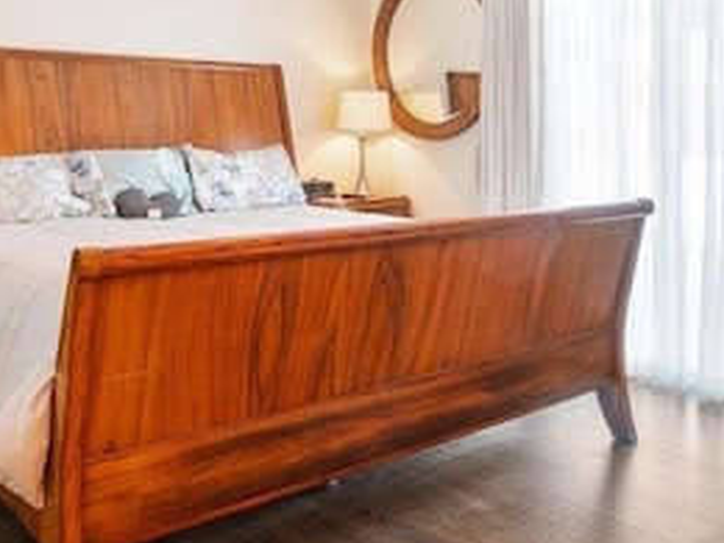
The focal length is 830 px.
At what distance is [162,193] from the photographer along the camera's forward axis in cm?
419

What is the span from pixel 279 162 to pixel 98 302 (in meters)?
2.94

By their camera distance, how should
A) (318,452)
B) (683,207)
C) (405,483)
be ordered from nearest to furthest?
(318,452) < (405,483) < (683,207)

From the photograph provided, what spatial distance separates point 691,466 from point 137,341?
207 centimetres

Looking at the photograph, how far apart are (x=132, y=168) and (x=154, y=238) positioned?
1.02 meters

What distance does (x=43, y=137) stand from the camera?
4229 mm

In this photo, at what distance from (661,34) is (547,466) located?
2.05 metres

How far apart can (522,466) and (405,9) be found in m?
3.26

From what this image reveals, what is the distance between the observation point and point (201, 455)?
2245 mm

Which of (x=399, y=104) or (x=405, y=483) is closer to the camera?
(x=405, y=483)

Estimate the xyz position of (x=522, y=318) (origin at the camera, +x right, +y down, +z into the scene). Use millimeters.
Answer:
(559, 153, 2893)

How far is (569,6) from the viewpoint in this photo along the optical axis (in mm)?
4164

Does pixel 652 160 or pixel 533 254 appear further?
pixel 652 160

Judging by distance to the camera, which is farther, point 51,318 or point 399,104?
point 399,104

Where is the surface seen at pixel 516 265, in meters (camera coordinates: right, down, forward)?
(0.52, -0.03, 2.75)

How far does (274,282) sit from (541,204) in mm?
2553

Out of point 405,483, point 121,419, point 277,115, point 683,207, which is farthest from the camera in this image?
point 277,115

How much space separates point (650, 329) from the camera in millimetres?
4045

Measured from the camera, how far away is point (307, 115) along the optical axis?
5.39 metres

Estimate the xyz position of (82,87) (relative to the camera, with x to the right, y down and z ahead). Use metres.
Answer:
(-1.46, -0.98, 4.34)

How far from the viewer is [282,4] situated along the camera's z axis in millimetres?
5132

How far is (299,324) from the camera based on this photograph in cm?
229

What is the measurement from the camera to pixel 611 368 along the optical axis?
128 inches
